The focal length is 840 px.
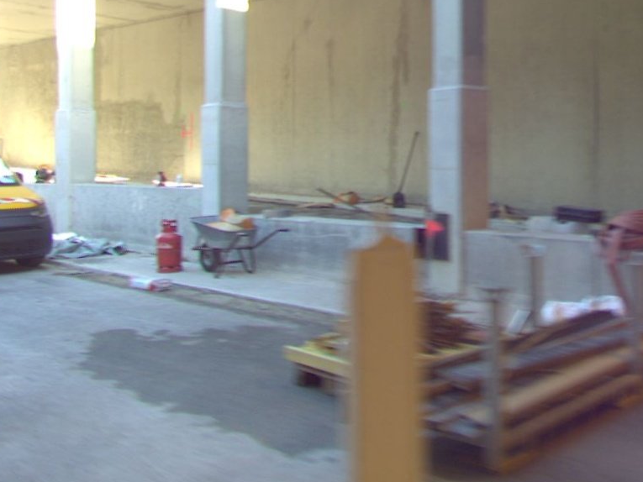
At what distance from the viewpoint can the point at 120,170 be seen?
2286 cm

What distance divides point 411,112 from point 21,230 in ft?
22.3

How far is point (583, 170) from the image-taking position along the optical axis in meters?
12.4

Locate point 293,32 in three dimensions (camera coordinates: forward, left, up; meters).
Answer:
(17.45, 0.56, 4.19)

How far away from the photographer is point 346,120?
1645cm

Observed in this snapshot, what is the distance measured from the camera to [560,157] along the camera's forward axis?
499 inches

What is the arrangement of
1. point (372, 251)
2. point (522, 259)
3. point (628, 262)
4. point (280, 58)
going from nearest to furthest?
point (628, 262)
point (522, 259)
point (372, 251)
point (280, 58)

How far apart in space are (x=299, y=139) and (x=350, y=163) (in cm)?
162

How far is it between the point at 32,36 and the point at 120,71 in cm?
357

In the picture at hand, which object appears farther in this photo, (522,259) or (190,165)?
(190,165)

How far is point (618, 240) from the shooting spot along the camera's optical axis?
6.63 meters

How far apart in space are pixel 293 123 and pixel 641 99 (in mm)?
8060

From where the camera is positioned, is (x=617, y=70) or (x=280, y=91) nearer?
(x=617, y=70)

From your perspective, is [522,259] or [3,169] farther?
[3,169]

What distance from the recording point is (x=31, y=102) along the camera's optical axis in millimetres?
26238

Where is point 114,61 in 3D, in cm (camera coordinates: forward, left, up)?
(2279, 524, 457)

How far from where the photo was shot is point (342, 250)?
954 cm

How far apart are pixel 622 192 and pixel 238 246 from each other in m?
5.71

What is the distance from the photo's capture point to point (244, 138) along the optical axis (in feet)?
37.0

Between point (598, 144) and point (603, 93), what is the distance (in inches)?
29.9

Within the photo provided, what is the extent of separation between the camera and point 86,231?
1400cm

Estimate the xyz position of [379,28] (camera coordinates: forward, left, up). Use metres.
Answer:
(15.62, -1.07, 3.90)

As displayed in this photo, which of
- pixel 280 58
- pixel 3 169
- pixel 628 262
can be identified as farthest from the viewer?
pixel 280 58
